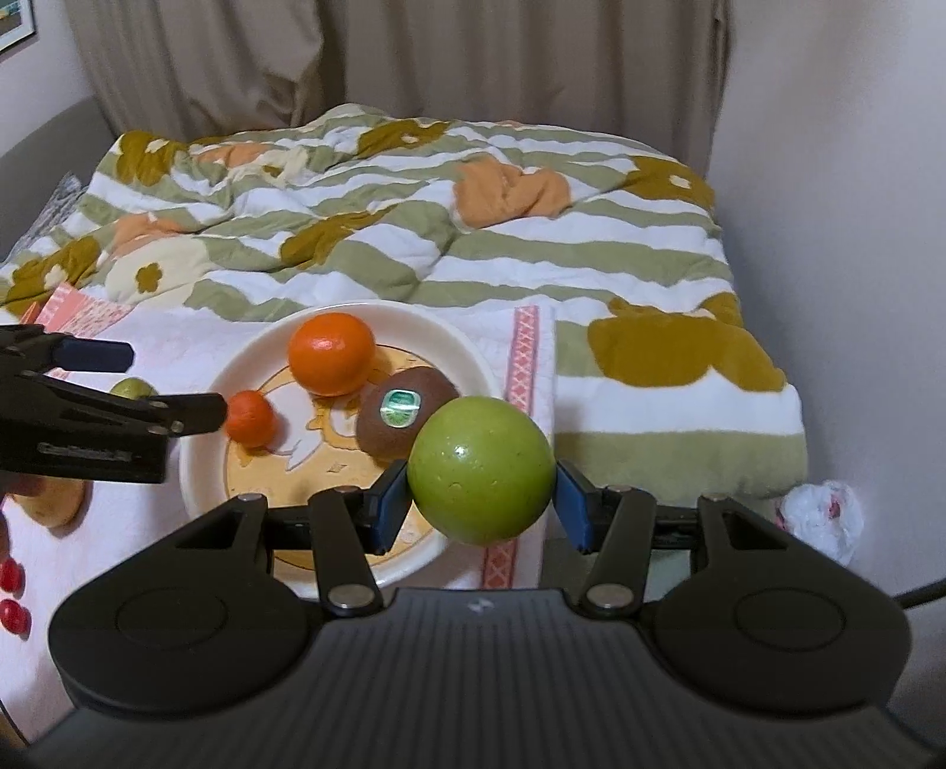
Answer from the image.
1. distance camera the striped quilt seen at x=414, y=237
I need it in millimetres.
About 677 mm.
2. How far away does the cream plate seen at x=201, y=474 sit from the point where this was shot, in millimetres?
It's roughly 226 mm from the lens.
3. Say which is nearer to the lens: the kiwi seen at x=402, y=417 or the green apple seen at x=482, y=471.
The green apple is closest.
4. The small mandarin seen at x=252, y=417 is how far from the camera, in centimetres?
That's 24.2 cm.
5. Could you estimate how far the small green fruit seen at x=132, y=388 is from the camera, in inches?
9.5 in, roughly.
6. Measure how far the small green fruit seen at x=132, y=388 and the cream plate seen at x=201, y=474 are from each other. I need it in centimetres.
Around 9.3 cm, point to point.
